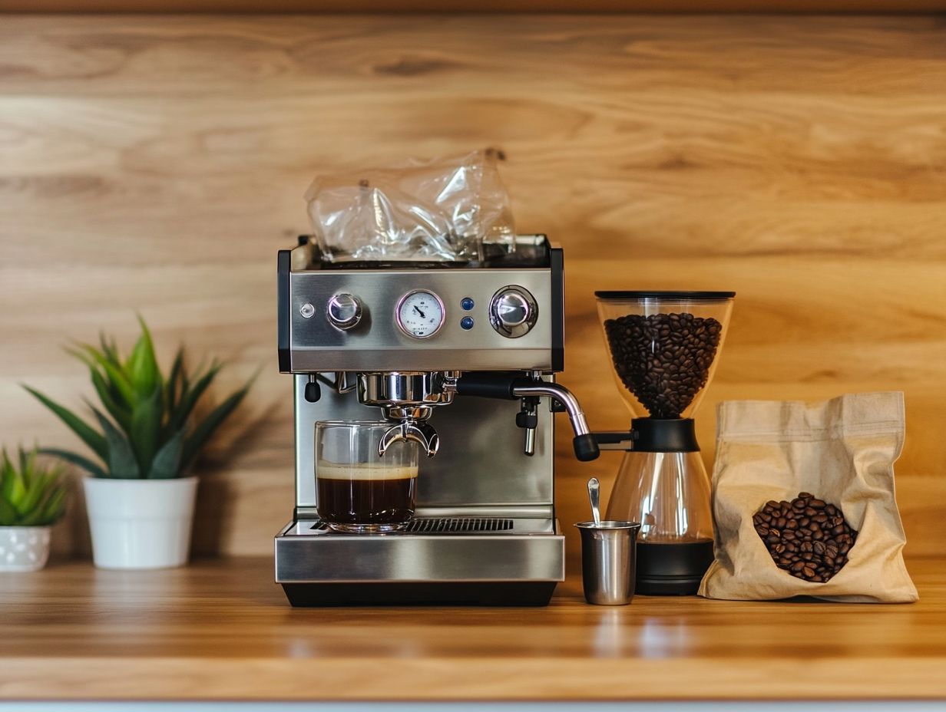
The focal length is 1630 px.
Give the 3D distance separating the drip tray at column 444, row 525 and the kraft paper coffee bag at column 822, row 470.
0.38 meters
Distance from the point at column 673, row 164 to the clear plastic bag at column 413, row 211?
0.41 meters
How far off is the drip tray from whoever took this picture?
1.58 meters
